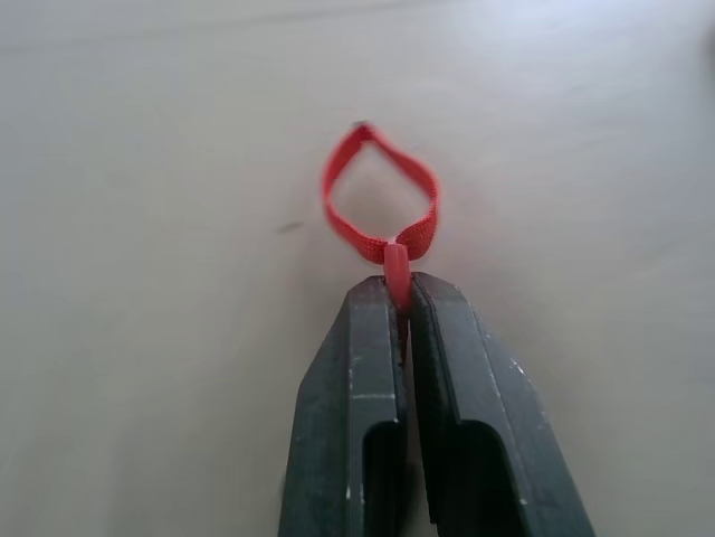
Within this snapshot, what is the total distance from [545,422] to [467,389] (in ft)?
0.039

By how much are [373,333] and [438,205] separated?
51 mm

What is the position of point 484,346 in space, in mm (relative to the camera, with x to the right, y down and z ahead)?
(20, 12, 69)

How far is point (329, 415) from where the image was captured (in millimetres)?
60

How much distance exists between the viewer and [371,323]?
0.072 meters

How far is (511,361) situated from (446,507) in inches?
0.98

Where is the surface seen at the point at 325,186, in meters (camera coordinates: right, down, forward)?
(-0.008, -0.022, 0.115)

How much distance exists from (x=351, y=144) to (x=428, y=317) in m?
0.064

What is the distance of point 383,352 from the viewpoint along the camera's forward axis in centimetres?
6.7

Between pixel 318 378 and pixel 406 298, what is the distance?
0.028m

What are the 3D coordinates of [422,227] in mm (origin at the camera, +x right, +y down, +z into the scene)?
(15, -10, 104)

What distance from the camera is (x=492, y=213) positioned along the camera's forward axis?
114mm

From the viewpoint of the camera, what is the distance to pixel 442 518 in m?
0.069

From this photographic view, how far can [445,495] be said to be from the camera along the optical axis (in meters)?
0.068

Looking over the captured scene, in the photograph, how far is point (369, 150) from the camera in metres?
0.126

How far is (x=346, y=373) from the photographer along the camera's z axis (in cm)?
6.4

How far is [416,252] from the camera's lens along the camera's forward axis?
105 mm

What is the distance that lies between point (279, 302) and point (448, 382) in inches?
2.06
